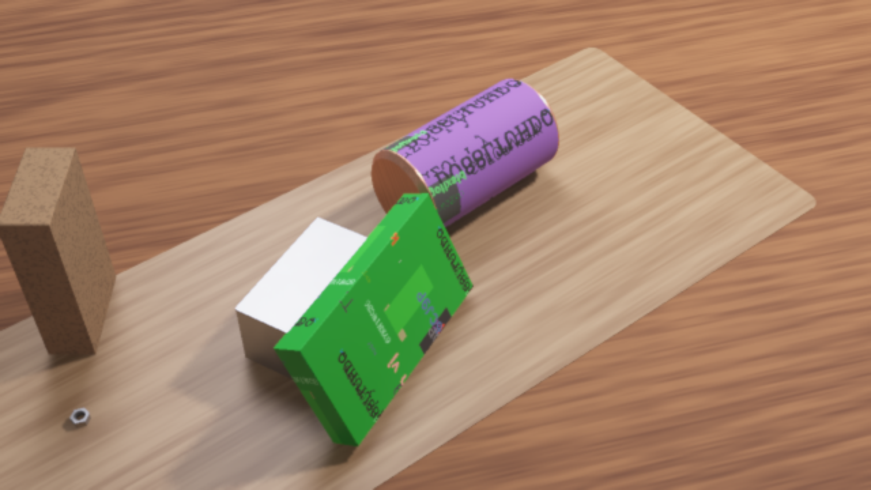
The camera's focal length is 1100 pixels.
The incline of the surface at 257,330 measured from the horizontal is 90°.
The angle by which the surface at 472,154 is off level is 41°.
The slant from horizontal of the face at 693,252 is 0°.
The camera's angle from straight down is 44°.
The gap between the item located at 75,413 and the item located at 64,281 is 4 cm.
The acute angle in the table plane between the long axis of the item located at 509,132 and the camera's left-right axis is 42°.
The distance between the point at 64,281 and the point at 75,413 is 8 cm.
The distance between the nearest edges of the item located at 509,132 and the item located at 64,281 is 18 cm.
